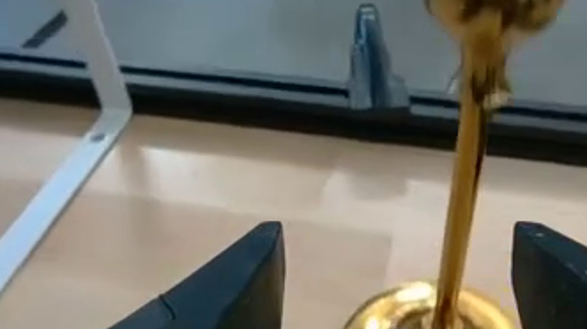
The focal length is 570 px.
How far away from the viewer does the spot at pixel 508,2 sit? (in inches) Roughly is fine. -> That's 4 in.
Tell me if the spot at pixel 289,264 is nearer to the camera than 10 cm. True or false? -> false
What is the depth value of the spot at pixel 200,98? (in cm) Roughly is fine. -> I'd say 28 cm.
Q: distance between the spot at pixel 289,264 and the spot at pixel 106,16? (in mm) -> Around 2060 mm, point to point.
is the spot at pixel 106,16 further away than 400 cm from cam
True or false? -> false
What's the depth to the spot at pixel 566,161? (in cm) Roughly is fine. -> It's roughly 25 cm from the lens.
